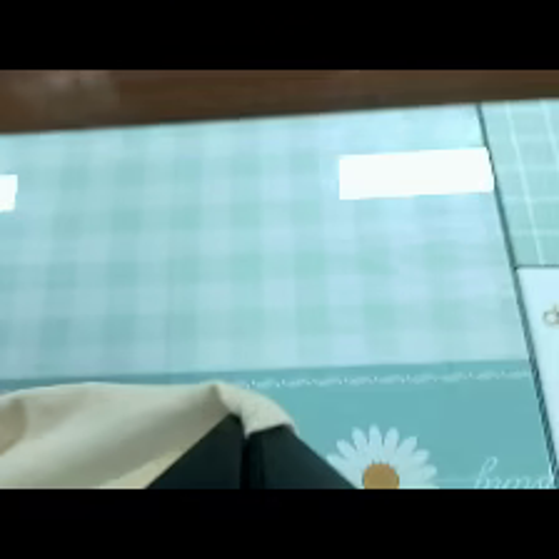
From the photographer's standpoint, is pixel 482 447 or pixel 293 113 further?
pixel 293 113

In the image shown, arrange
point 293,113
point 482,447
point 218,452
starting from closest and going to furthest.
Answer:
point 218,452, point 482,447, point 293,113

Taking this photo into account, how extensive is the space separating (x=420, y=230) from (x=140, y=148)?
40.2 centimetres

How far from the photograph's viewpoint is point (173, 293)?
0.720m

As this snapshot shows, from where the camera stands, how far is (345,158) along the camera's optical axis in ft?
2.564

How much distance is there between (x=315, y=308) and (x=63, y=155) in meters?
0.425

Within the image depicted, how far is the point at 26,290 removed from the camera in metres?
0.736

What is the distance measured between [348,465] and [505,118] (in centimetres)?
52.4

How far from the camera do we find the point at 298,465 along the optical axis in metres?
0.144

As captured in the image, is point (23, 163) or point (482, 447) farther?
point (23, 163)

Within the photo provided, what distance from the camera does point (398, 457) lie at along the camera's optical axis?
2.046ft

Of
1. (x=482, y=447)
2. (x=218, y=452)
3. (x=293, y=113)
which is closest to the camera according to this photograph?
(x=218, y=452)

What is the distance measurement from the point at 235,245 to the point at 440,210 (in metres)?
0.269

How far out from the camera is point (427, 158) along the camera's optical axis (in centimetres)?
77.2

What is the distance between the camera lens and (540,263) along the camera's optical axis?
70.2 centimetres

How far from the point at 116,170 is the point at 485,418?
57.1cm

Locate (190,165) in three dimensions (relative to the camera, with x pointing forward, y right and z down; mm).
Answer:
(797, -72, -202)

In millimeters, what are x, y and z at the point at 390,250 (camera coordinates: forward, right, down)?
(723, 187, -76)

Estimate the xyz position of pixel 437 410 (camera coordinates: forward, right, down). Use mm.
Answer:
(640, 218, 112)

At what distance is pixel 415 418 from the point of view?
63.9cm

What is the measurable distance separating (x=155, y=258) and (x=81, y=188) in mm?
159

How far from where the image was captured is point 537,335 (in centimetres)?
66.6
